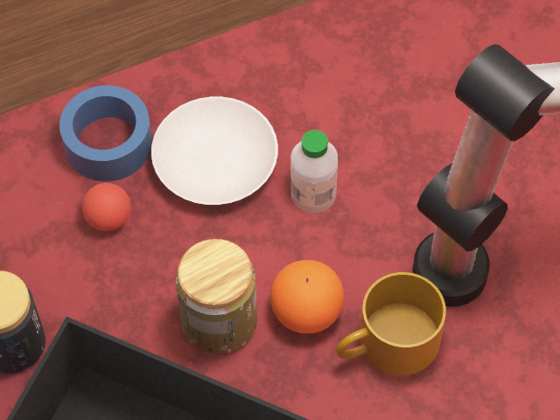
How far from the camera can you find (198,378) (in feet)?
5.390

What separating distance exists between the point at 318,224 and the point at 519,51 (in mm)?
356

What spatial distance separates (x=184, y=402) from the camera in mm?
1724

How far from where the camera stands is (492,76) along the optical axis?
1516 millimetres

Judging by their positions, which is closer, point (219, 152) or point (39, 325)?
point (39, 325)

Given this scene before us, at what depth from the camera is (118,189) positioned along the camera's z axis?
183.4cm

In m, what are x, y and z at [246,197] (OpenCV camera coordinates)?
(-0.040, -0.015, 1.884)

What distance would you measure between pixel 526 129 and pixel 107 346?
1.643ft

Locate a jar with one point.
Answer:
[217,296]

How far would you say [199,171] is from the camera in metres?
1.897

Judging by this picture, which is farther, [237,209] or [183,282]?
[237,209]

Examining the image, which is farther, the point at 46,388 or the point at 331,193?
the point at 331,193

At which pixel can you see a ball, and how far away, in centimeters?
(106, 206), 181.8 centimeters

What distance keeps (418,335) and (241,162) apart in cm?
30.9

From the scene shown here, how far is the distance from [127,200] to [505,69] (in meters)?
0.523

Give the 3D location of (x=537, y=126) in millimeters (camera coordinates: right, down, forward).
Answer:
(316, -103, 1929)

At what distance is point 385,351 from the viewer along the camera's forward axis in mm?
1724

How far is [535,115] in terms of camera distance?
5.045 feet

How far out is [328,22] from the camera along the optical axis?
2.009m
